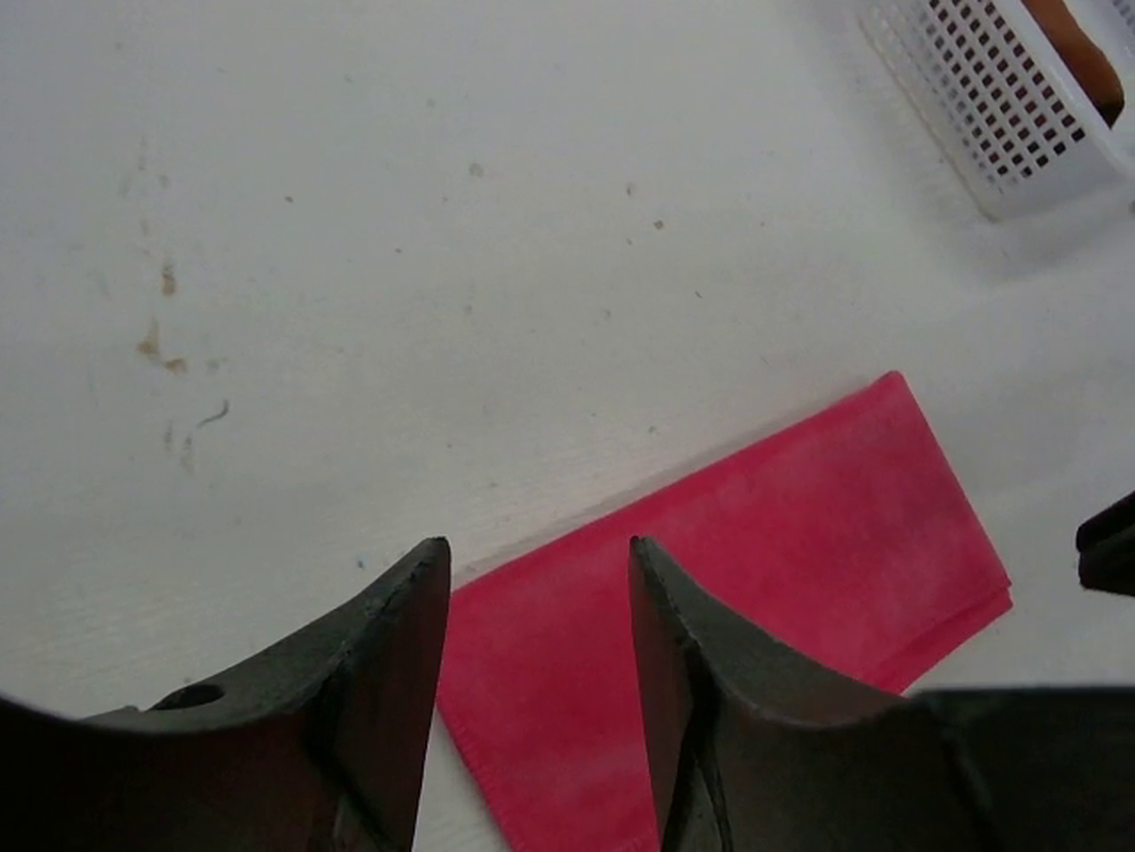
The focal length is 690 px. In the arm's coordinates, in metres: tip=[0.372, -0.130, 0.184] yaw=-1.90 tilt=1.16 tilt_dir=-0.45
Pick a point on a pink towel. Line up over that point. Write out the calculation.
Pink towel: at (837, 531)
Going straight down, the gripper lands at: (446, 597)
Offset right in the image ~ 0.201 m
Offset up in the image ~ 0.038 m
Image right, in the arm's axes = (cos(yaw), sin(yaw)) = (cos(-1.90), sin(-1.90)) = (-0.323, -0.946)
Image up, in the arm's axes = (-sin(yaw), cos(yaw)) = (0.946, -0.323)
Move = offset right * image right + offset up * image up = 0.201 * (-0.323, -0.946) + 0.038 * (0.946, -0.323) = (-0.029, -0.202) m
New position = tip + move = (0.372, -0.130) + (-0.029, -0.202) = (0.343, -0.332) m
Distance to move = sqrt((-0.029)**2 + (-0.202)**2) = 0.204 m
Lined up before the move (within 0.02 m)? 0.204 >= 0.02, so no
